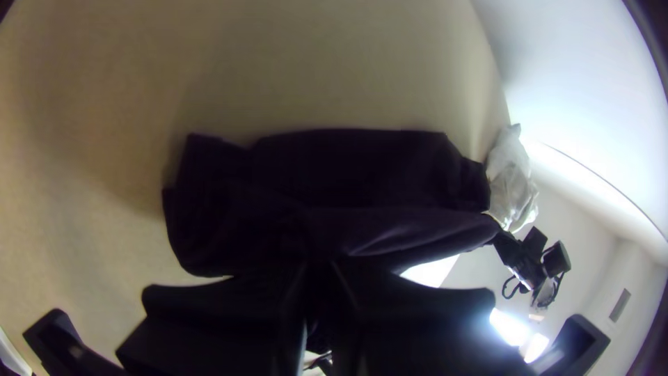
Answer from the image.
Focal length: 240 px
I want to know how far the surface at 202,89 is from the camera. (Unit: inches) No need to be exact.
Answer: approximately 5 in
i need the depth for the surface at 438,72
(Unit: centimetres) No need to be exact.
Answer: approximately 24 cm
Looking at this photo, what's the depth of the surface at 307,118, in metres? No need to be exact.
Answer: approximately 0.17 m
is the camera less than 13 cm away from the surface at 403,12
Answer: no
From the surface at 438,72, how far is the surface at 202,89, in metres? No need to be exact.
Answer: approximately 0.26 m
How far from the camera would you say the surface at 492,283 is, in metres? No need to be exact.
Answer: approximately 1.35 m
